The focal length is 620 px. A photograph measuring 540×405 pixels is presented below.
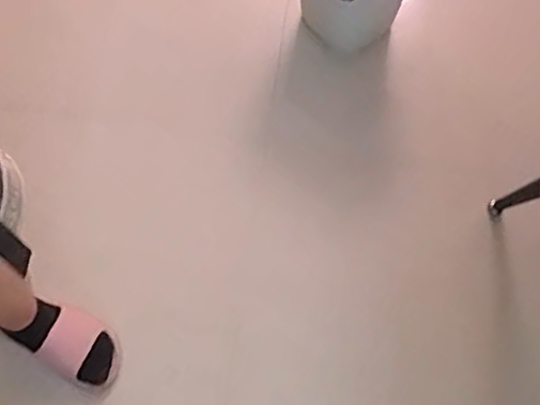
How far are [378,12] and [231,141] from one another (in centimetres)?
53.7

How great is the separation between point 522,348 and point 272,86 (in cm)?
91.5

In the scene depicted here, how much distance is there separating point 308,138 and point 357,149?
146 mm

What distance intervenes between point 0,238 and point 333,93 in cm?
109.5

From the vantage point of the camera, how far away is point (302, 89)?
5.314ft

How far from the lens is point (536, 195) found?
3.843 ft

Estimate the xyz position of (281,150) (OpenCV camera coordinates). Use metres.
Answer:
(0.033, -0.139, 1.630)

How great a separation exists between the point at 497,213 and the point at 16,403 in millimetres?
996

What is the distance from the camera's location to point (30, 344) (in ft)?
3.817

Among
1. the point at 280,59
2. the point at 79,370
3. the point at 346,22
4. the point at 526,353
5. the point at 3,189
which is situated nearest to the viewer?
the point at 3,189

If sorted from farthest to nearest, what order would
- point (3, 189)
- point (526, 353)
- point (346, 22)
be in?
point (346, 22) → point (526, 353) → point (3, 189)

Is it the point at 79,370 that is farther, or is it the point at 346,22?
the point at 346,22

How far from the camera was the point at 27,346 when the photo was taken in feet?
3.809

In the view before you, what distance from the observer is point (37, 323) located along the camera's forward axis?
46.10 inches

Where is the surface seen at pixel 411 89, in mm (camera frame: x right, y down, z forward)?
(354, -285, 1522)

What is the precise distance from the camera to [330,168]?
1541 millimetres

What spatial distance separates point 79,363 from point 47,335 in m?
0.079

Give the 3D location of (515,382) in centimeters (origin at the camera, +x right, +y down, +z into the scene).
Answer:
(53.6, 38.9, 133.2)

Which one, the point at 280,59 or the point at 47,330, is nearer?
the point at 47,330

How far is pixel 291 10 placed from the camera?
5.282ft

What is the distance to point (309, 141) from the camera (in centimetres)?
159.2

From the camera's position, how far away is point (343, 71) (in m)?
1.525
